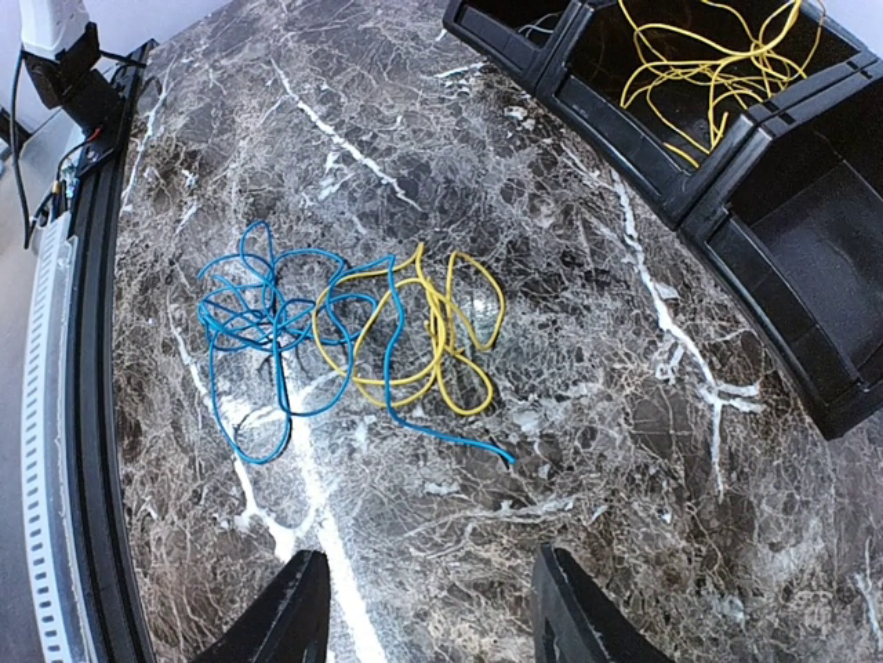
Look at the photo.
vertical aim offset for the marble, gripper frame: up: 8.7 centimetres
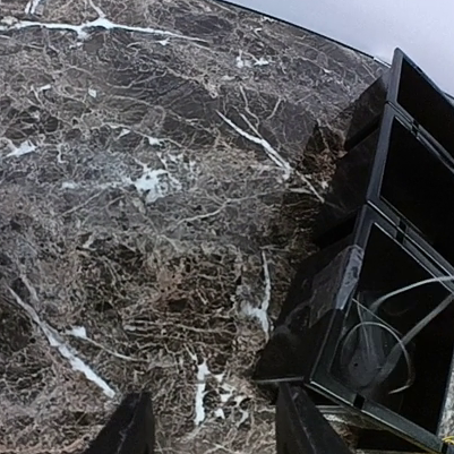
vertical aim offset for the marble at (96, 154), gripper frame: up: 1.2 centimetres
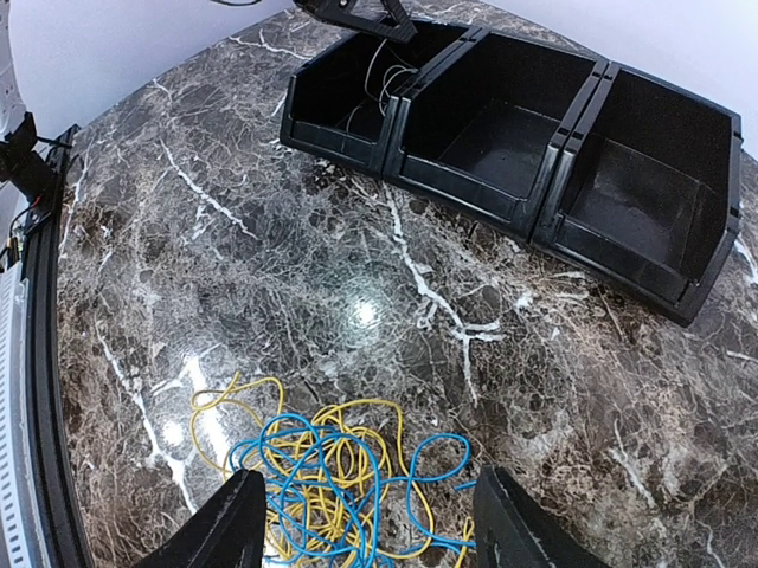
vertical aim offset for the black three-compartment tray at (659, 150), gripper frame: up: 7.3 centimetres
